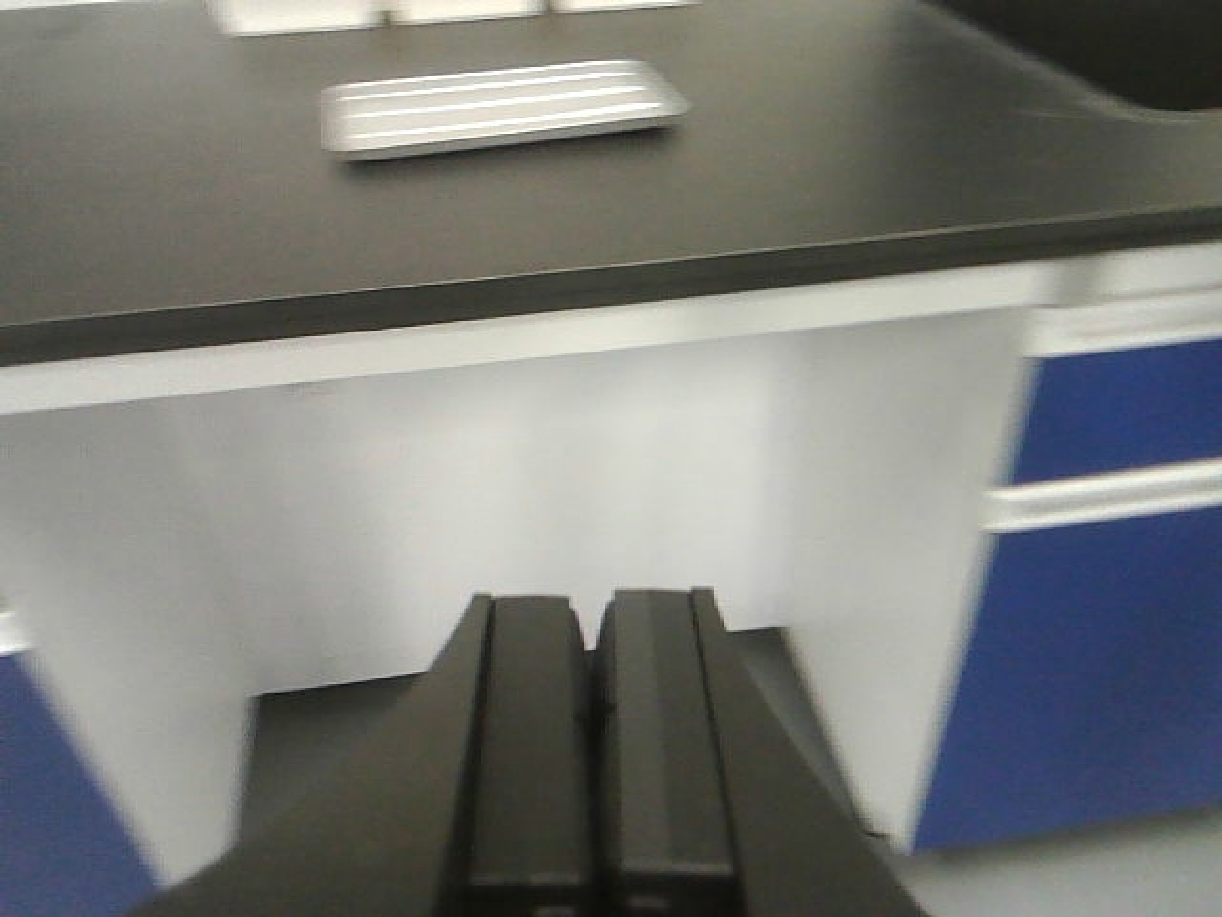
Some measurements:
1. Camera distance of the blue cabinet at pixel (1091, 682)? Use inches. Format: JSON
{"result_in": 31.3}
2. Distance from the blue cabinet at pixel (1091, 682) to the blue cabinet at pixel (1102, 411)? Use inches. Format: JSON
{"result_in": 11.5}
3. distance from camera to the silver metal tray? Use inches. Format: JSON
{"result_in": 25.8}
